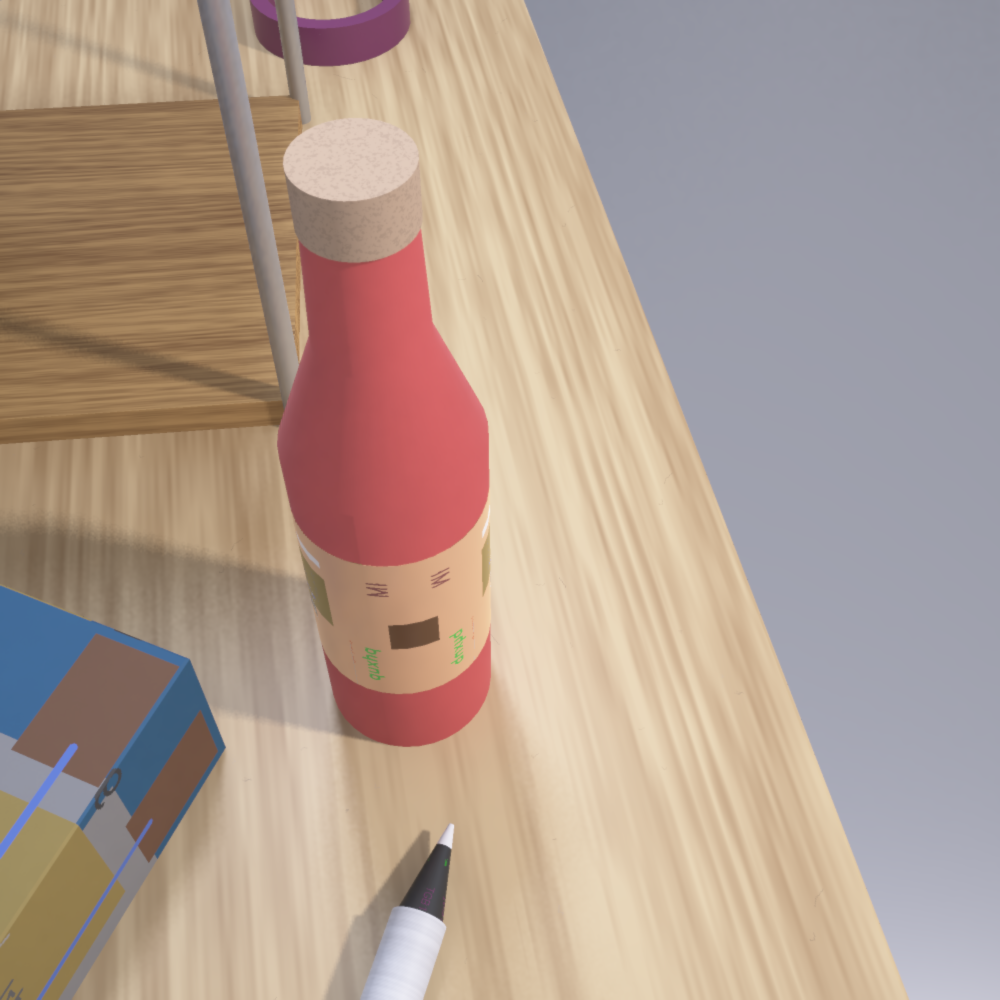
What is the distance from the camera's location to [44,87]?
2.220ft

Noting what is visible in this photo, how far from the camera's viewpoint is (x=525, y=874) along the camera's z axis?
15.65 inches

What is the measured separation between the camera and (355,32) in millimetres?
677

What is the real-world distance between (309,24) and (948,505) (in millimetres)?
1171

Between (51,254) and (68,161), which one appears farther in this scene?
(68,161)

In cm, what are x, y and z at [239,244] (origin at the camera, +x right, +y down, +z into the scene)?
(-12.6, -12.3, 57.0)

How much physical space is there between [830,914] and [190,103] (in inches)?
20.22

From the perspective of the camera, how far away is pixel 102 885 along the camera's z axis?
14.46 inches

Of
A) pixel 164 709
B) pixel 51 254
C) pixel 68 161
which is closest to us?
pixel 164 709

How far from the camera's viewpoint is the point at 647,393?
53.2 cm

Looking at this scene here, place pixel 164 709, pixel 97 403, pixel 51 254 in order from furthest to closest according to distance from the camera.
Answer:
pixel 51 254 → pixel 97 403 → pixel 164 709

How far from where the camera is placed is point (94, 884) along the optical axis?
0.362 m

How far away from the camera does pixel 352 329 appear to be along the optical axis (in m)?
0.282

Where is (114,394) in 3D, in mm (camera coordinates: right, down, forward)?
(-167, -46, 510)

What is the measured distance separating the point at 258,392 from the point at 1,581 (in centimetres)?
12.9

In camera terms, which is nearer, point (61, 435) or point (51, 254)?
point (61, 435)

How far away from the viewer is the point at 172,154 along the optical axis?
24.15 inches

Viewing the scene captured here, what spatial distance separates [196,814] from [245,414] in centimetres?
17.9

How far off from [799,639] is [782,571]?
10.0 cm

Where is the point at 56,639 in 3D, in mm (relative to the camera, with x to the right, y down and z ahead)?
(-142, 45, 378)

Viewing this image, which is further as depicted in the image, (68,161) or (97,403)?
(68,161)

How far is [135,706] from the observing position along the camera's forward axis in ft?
1.193

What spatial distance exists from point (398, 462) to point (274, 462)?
21.1 cm
